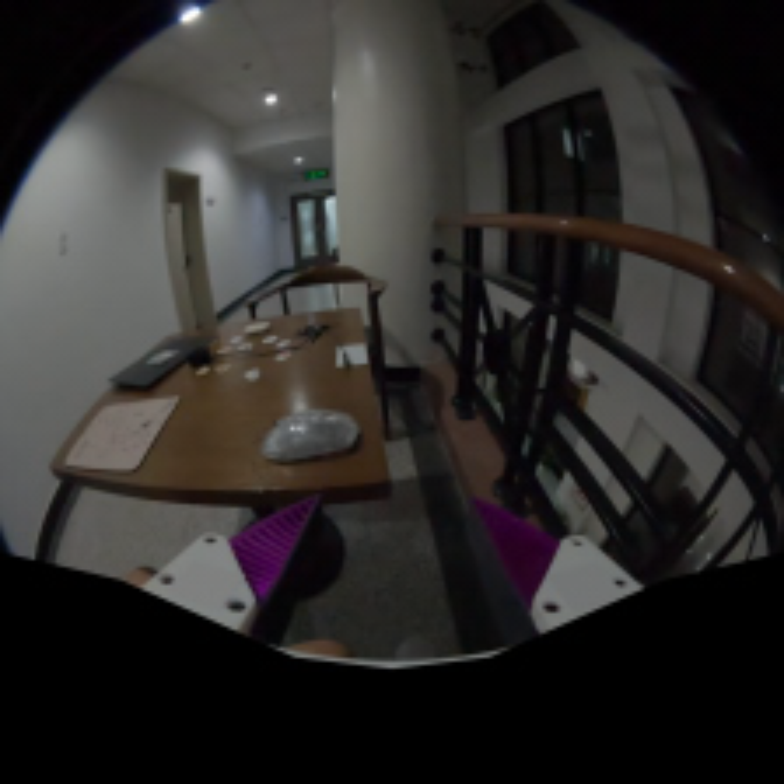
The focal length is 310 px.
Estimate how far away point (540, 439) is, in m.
0.777
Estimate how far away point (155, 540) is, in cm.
91.6
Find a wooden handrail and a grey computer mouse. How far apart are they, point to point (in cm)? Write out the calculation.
Wooden handrail: at (589, 229), depth ≈ 38.1 cm
Grey computer mouse: at (313, 432), depth ≈ 37.6 cm
Gap across the image ≈ 54.3 cm
Depth gap = 38.1 - 37.6 = 0.5 cm
Distance = √(gap across the image² + depth gap²) = √(54.3² + 0.5²) = 54.3 cm
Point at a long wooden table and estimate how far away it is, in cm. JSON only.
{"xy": [218, 421], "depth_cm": 42.7}
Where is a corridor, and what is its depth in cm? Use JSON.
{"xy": [264, 194], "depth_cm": 488.4}
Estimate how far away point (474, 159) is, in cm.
457.0
